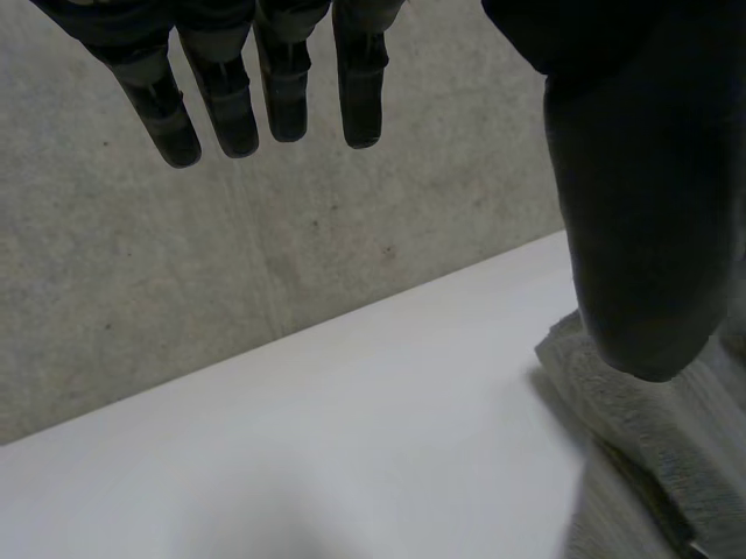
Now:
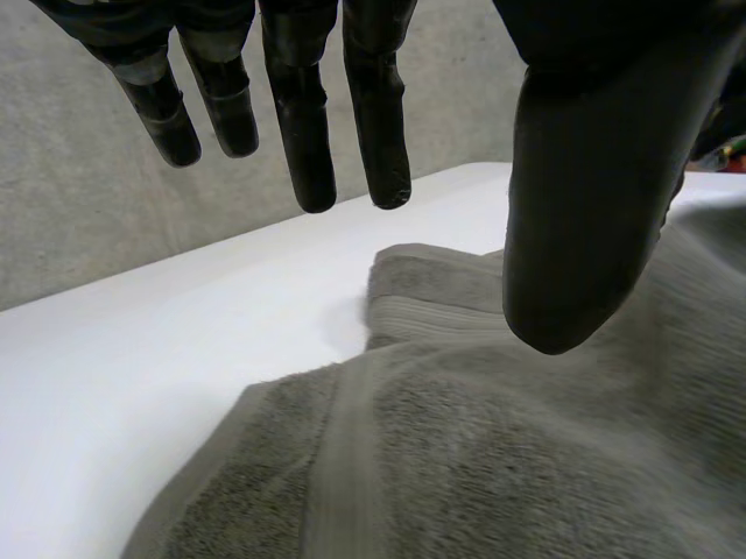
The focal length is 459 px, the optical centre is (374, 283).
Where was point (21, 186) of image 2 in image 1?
[149, 284]
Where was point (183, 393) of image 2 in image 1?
[290, 528]
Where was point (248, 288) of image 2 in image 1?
[350, 387]
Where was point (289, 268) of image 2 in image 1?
[390, 363]
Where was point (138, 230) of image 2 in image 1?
[245, 316]
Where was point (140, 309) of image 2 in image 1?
[247, 406]
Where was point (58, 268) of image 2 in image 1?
[177, 356]
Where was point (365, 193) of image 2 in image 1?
[461, 266]
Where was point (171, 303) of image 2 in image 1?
[276, 401]
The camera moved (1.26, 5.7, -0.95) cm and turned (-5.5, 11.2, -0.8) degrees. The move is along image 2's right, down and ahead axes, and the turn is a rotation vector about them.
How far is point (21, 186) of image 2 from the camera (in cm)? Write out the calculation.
Match in image 1: (149, 284)
Lens distortion: small
Without the rotation = (149, 284) rotated by (5.5, -11.2, 0.8) degrees = (23, 233)
Disparity in y = 233 - 186 = 47 px
Pixels from centre = 233 - 283 = -50 px
Depth = (focal length × move down - pixels from centre × move ahead) / disparity = (459 × 5.7 - (-50) × (-0.95)) / 47 = (2616.3 - 47.5) / 47 = 2568.8 / 47 = 54.7 cm
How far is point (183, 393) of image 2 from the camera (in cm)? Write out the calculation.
Match in image 1: (290, 528)
Lens distortion: small
Without the rotation = (290, 528) rotated by (5.5, -11.2, 0.8) degrees = (196, 484)
Disparity in y = 484 - 393 = 91 px
Pixels from centre = 484 - 283 = 201 px
Depth = (focal length × move down - pixels from centre × move ahead) / disparity = (459 × 5.7 - 201 × (-0.95)) / 91 = (2616.3 - (-190.95)) / 91 = 2807.25 / 91 = 30.8 cm
